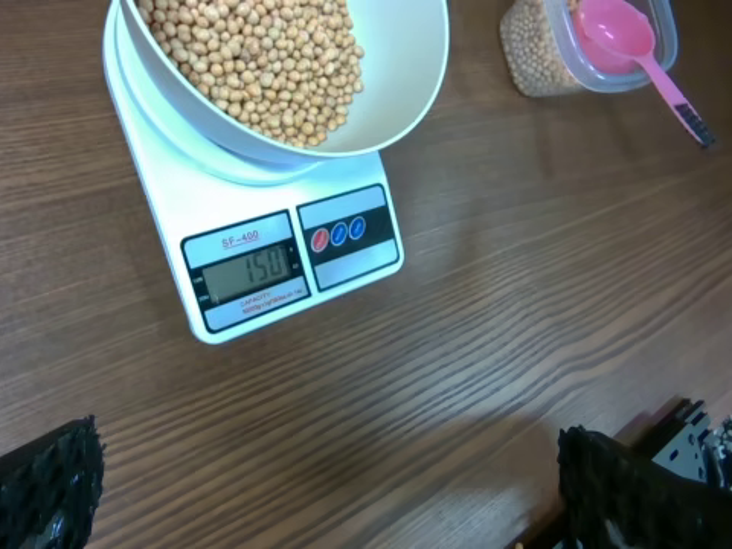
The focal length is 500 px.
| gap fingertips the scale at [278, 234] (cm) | 21.1 |
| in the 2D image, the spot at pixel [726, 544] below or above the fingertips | below |
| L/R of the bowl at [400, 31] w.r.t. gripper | right |
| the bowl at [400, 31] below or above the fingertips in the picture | above |
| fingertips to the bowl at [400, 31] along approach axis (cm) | 24.8 |
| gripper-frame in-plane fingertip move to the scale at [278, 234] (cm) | left: 3.8, then down: 3.5 |
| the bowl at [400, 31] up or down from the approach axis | up |
